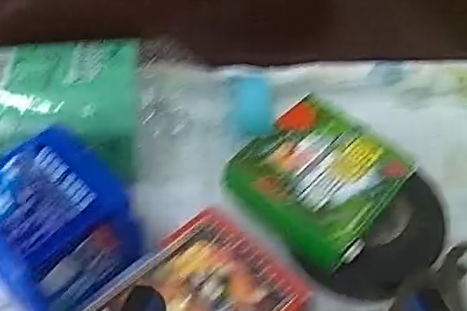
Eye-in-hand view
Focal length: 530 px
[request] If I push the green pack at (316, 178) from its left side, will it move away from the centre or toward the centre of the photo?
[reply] Away from the centre
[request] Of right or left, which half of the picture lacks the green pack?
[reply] Left
